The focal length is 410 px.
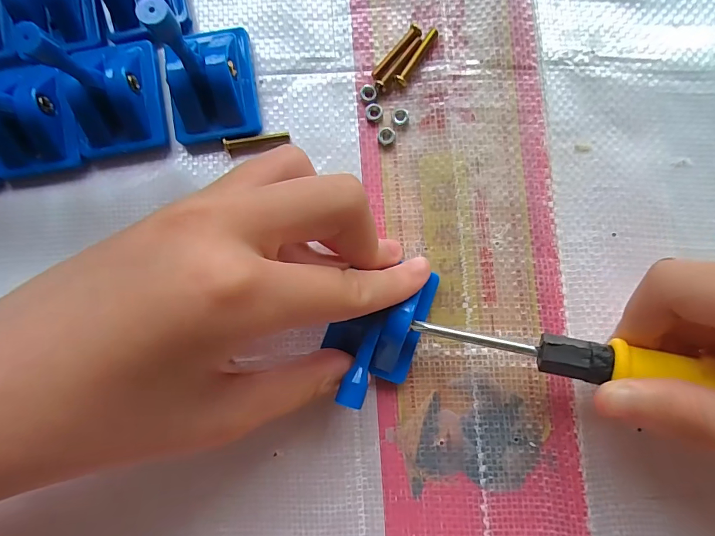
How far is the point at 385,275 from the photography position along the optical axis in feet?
0.454

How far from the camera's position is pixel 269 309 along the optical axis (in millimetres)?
106

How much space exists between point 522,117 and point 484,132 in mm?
16

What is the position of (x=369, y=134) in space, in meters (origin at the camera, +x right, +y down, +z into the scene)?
(0.005, -0.055, 0.169)

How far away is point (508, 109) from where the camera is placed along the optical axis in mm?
162

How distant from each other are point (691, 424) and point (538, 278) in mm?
67

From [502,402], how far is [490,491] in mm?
32

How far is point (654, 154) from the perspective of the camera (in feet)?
0.505

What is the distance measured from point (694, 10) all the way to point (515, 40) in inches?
2.99

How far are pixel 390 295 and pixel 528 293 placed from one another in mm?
58

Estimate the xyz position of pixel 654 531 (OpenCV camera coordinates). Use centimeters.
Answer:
(10.9, 9.7, 14.1)

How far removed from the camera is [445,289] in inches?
6.29

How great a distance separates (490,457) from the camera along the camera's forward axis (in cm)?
14.9

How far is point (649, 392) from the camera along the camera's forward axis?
10.9cm

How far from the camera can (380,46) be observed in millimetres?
172

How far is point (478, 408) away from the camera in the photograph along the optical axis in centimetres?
15.2

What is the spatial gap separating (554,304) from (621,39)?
0.113 metres

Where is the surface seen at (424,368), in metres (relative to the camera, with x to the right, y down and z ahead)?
(0.027, 0.039, 0.158)

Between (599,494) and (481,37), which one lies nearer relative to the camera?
(599,494)
